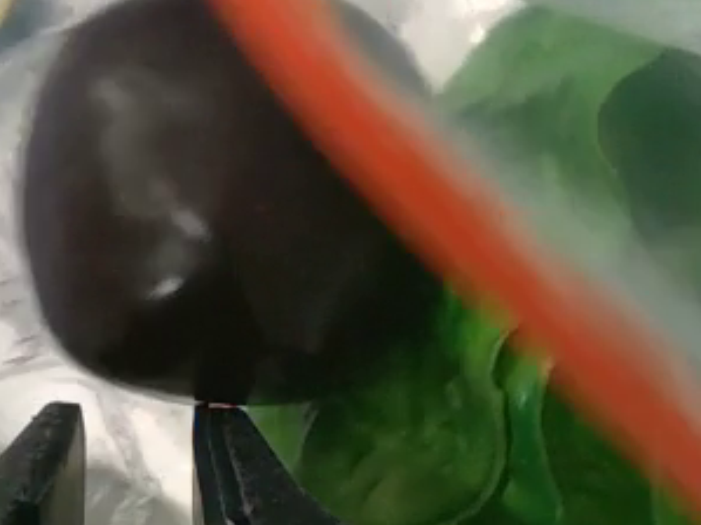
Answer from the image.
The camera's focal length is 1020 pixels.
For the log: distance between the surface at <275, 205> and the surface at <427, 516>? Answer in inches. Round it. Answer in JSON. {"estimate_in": 2}
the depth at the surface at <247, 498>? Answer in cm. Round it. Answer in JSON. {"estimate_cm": 10}
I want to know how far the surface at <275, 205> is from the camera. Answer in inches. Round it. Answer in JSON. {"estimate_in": 5}
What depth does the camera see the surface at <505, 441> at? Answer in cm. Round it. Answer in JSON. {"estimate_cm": 15}
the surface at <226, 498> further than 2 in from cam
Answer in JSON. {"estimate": true}
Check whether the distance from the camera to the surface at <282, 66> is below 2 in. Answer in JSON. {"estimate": false}
